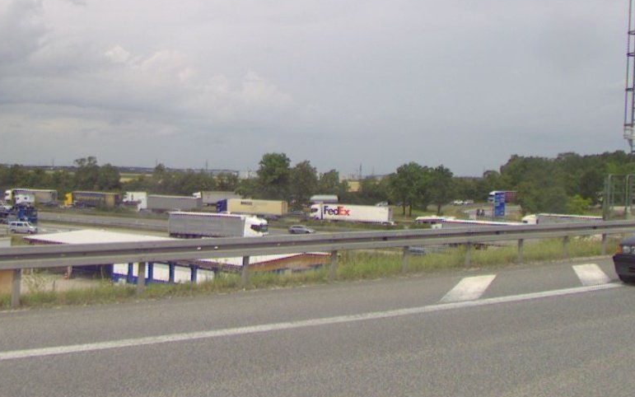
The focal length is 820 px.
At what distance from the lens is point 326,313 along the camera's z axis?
10.1 m

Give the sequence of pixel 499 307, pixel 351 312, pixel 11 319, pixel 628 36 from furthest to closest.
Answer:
pixel 628 36 → pixel 499 307 → pixel 351 312 → pixel 11 319

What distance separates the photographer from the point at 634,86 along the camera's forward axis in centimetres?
2933

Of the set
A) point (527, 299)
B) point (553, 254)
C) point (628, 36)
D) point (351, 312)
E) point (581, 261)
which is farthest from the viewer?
point (628, 36)

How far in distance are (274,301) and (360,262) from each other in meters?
5.85

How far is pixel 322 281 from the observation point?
1416 centimetres

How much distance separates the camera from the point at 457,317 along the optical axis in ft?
32.8

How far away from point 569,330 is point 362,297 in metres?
3.07

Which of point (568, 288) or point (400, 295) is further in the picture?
point (568, 288)

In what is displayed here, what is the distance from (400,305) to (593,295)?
3.15 m

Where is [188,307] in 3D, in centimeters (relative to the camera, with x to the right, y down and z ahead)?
(-165, 133, 1028)

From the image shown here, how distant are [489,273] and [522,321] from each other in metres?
5.48

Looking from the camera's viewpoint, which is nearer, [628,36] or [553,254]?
[553,254]

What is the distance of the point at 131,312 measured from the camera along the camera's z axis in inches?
380

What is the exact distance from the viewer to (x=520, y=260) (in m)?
18.6

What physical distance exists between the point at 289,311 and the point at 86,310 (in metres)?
2.46

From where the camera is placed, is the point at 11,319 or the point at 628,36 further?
the point at 628,36

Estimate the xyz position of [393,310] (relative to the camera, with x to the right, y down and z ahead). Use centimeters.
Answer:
(87, 131, 1042)

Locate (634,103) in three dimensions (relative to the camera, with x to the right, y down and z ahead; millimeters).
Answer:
(10064, -3019, 29426)

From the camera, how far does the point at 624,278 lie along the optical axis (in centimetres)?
1483

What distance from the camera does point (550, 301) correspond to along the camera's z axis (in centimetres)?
1176

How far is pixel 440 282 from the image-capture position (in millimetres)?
13720

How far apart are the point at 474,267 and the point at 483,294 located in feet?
14.7
